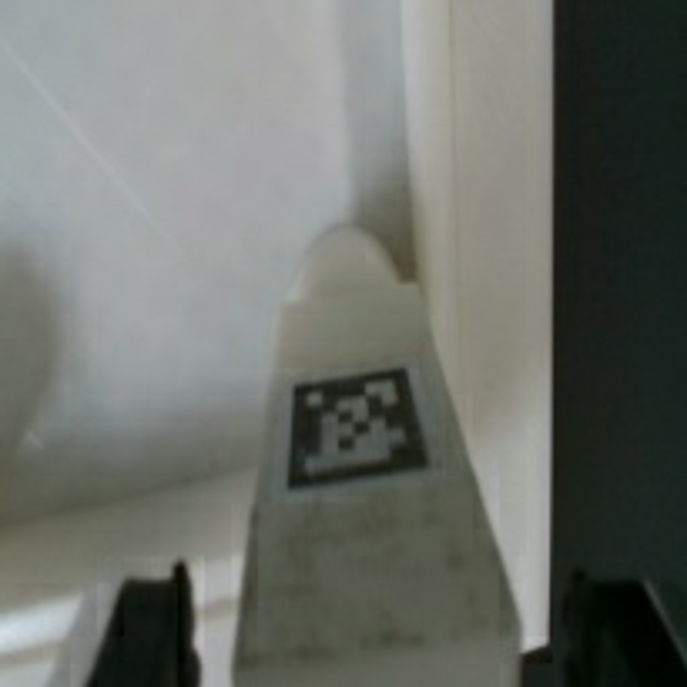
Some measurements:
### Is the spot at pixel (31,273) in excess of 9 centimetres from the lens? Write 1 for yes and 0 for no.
1

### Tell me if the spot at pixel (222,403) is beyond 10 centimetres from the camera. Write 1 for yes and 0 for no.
1

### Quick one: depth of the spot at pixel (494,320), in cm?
12.1

